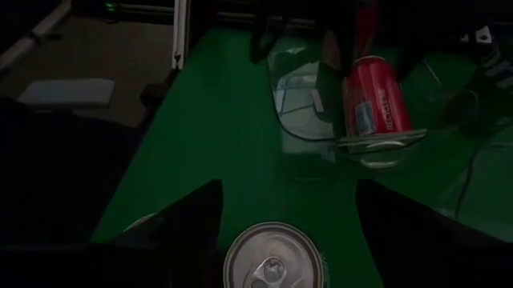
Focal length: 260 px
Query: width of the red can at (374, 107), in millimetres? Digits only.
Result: 60
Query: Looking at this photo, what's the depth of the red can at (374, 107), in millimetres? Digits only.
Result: 276
